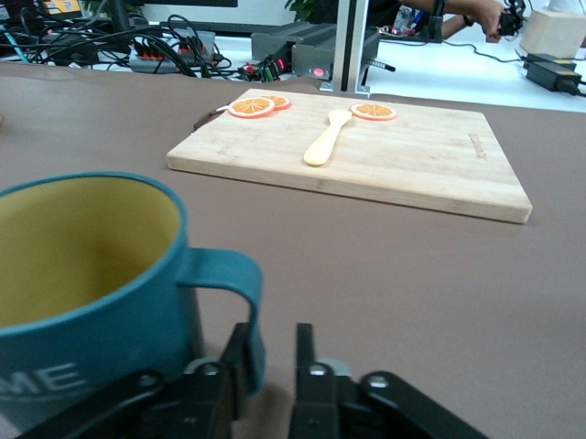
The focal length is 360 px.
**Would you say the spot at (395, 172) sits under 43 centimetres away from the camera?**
yep

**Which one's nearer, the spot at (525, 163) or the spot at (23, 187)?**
spot at (23, 187)

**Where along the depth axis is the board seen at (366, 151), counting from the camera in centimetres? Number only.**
36.0

